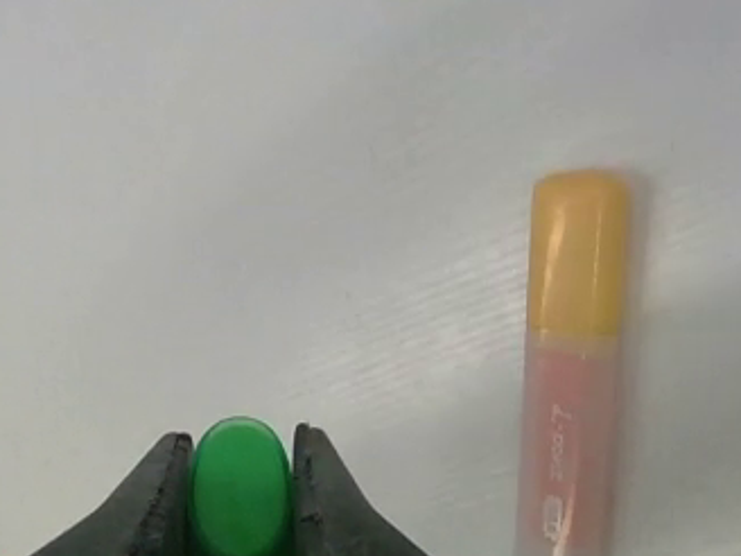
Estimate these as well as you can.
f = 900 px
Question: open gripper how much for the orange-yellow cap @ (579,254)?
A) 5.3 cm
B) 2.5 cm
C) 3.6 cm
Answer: B)

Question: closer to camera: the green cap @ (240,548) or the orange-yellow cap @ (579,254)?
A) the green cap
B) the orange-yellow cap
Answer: A)

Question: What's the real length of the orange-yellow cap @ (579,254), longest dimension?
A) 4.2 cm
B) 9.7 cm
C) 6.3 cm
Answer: A)

